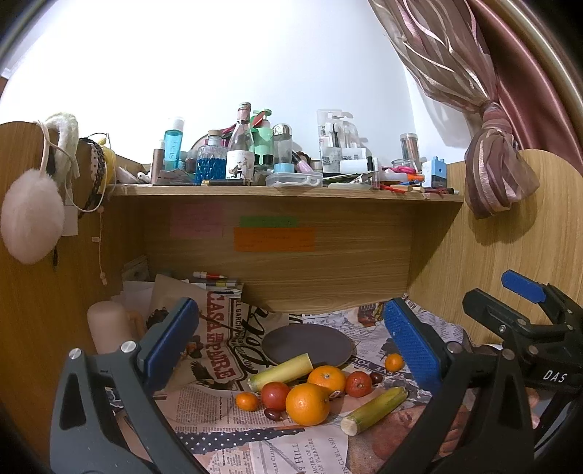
Pixel (313, 47) sits 53.8 centimetres from the camera.
Judging by eye, the wooden shelf at (284, 191) is 35.1 centimetres from the camera.
The z-distance from the camera to the cream mug at (109, 327) is 25.5 centimetres.
Seen from the camera, the dark round plate at (308, 345) lies at a depth of 46.4 centimetres.
From the lens, pixel (359, 217) is about 60.1 centimetres away.
The distance between the camera and pixel (312, 313) comes out to 61.1 centimetres.
Seen from the camera, of pixel (435, 231) and pixel (350, 192) the further one is pixel (435, 231).
